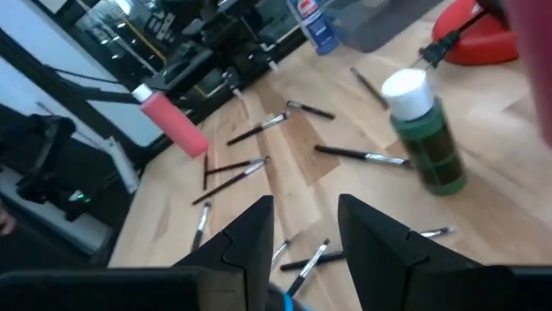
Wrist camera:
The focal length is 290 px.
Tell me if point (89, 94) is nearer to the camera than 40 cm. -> no
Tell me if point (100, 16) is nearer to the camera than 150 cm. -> no
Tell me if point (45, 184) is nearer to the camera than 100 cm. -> yes
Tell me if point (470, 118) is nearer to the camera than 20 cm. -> no
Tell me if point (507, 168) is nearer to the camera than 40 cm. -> yes
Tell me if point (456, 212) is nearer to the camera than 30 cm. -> yes
